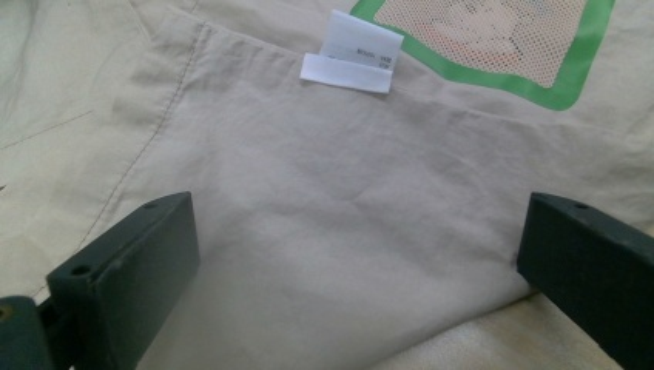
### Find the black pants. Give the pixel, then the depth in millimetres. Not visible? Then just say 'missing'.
missing

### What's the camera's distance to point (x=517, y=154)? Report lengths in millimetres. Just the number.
107

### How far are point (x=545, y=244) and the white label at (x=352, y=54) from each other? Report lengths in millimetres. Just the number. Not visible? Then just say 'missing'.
88

